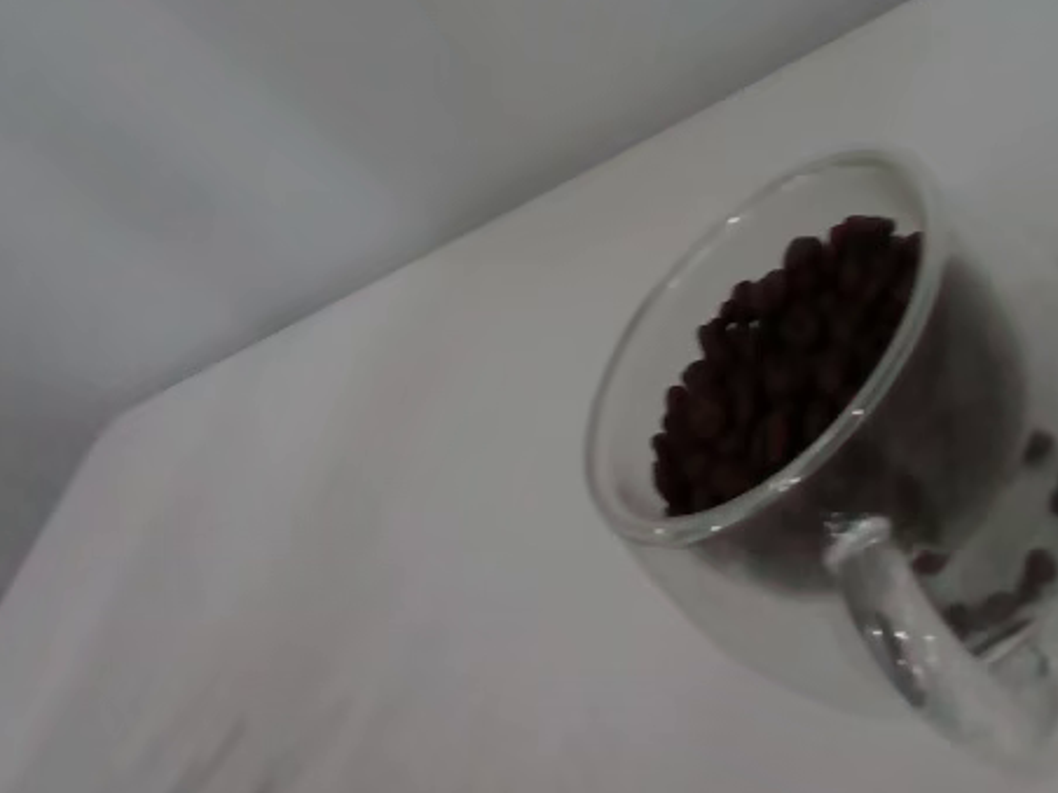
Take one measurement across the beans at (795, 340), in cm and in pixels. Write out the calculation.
Actual size ≈ 7.1 cm
Endpoints: (661, 495), (895, 227)
Size in pixels = √((895 - 661)² + (495 - 227)²) = 356 px
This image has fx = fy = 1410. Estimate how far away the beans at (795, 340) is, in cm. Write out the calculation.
Depth = focal length × actual size / size in pixels = 1410 × 7.1 / 356 = 28.1 cm
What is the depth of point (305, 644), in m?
0.526
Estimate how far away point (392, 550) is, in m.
0.520
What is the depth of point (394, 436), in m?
0.582
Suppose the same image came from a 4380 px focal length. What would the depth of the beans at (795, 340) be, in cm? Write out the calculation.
Depth = focal length × actual size / size in pixels = 4380 × 7.1 / 356 = 87.4 cm
